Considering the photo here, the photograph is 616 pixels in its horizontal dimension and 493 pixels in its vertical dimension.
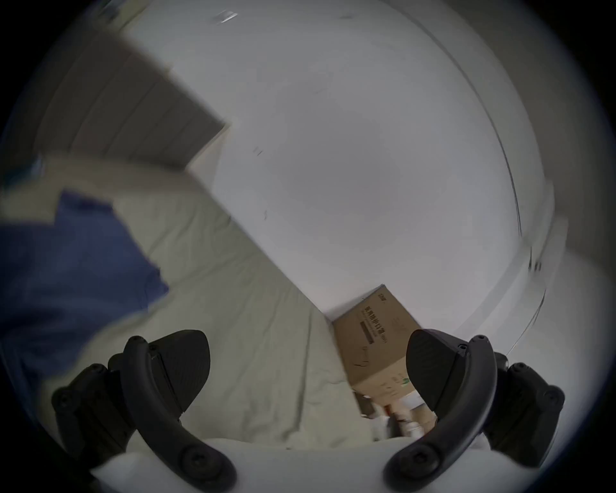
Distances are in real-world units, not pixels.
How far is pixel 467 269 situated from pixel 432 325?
0.635 metres

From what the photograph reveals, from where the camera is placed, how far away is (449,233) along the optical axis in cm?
118.6

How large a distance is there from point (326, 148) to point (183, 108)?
79.8 centimetres

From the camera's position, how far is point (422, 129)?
0.979 metres

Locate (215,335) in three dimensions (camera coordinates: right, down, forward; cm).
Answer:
(-23.0, 21.9, 38.1)

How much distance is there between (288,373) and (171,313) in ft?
1.353

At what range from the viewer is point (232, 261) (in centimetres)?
70.9

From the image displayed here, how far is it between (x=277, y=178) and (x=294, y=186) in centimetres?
11.5

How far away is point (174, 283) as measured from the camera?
0.366m

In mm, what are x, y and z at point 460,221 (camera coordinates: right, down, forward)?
(1263, -211, 1166)

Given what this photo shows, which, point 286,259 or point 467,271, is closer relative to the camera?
point 286,259

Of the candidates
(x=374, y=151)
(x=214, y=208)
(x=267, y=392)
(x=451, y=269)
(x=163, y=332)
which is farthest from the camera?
(x=451, y=269)

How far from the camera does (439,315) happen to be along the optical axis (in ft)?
4.543

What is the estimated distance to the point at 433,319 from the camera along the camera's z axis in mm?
1385

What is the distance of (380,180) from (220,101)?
45.81 inches

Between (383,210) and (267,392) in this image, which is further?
(383,210)

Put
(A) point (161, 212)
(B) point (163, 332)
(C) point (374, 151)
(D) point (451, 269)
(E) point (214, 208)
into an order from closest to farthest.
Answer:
(B) point (163, 332), (A) point (161, 212), (E) point (214, 208), (C) point (374, 151), (D) point (451, 269)

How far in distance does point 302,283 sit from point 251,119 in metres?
1.113

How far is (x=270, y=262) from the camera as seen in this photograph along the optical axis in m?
1.120

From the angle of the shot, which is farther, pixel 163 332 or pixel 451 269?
pixel 451 269

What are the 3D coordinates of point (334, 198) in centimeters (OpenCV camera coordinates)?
(15.7, -29.7, 107.8)

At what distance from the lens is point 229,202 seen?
1027 mm

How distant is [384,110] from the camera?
0.935 m
